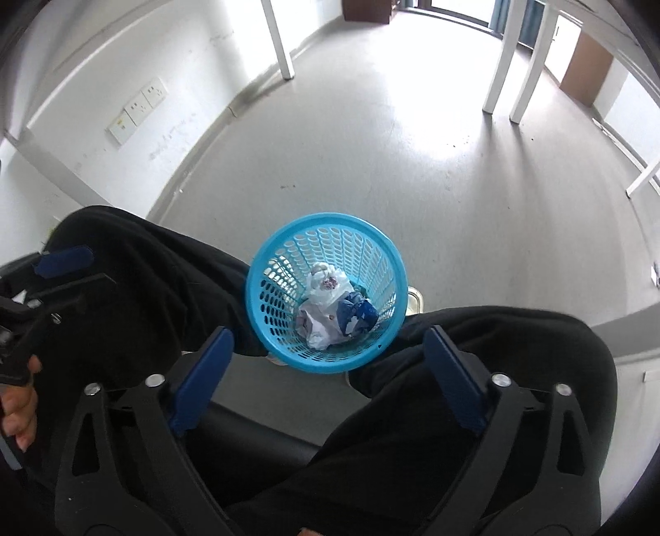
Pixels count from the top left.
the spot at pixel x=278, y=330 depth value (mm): 453
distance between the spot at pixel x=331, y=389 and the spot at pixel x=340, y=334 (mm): 156
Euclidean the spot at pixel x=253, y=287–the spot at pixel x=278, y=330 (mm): 99
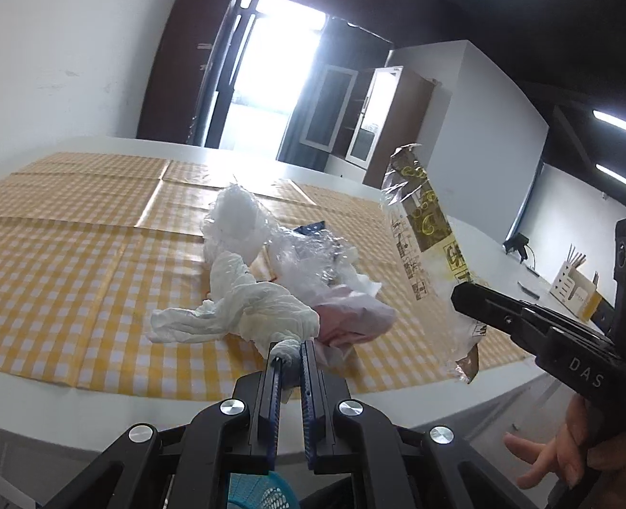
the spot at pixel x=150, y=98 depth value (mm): 1918
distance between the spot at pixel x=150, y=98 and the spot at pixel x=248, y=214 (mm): 2417
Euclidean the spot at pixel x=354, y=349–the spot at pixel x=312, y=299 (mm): 81
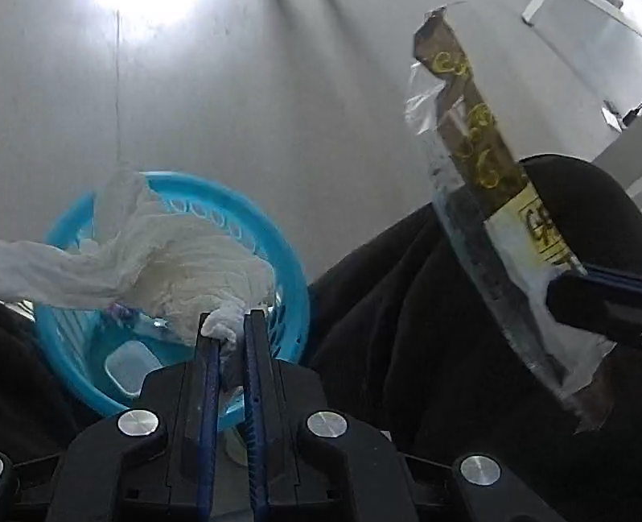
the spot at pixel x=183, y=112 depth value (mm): 819
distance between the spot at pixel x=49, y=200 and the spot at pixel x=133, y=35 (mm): 415
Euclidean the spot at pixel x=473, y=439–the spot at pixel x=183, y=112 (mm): 734
